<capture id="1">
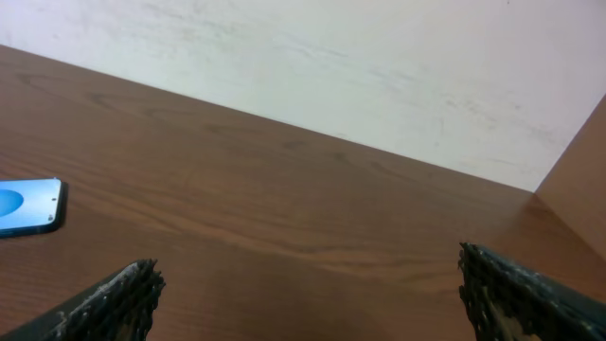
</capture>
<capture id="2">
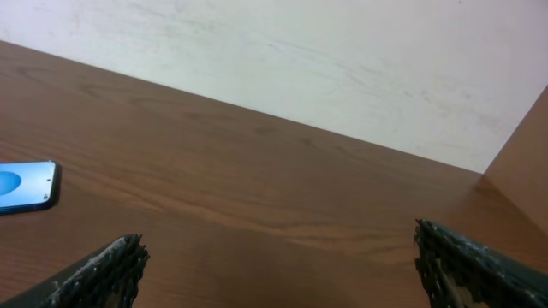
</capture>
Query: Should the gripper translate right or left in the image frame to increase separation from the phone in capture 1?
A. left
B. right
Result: B.
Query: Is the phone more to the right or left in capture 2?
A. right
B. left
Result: B.
